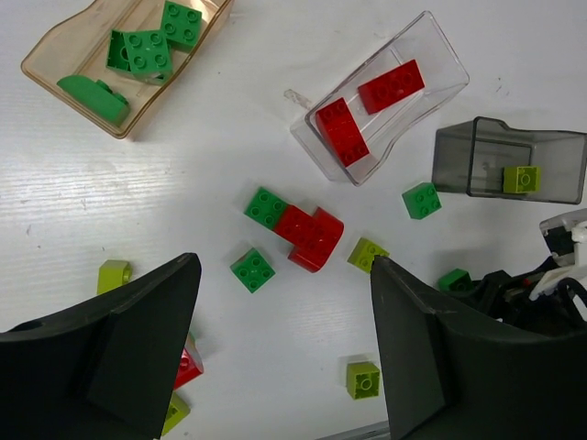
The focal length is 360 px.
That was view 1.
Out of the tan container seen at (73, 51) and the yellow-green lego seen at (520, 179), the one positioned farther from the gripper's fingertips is the yellow-green lego.
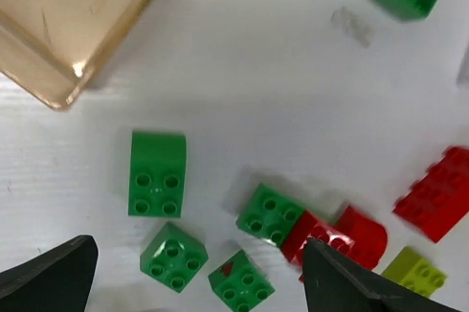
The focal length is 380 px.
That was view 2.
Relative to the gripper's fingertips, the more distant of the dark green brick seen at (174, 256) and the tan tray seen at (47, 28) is the tan tray.
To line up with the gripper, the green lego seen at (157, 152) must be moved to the right in this image.
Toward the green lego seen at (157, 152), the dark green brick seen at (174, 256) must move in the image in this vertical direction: up.
